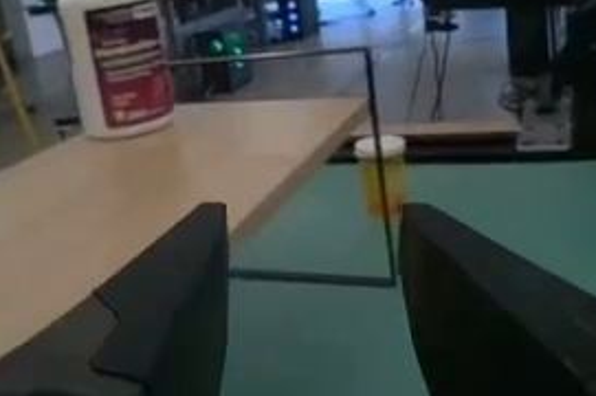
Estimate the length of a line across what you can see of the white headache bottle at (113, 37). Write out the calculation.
Real span: about 5.9 cm
Opposite edges: (70, 46), (158, 28)
Apparent span = sqrt((158 - 70)^2 + (46 - 28)^2) = 90 px
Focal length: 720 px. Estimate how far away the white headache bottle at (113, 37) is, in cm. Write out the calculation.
Depth = focal length * real span / apparent span = 720 * 5.9 / 90 = 47.2 cm
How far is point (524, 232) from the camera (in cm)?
57.6
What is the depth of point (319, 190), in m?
0.749
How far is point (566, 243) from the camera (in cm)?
54.8
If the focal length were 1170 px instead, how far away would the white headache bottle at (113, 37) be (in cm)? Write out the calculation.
Depth = focal length * real span / apparent span = 1170 * 5.9 / 90 = 76.7 cm
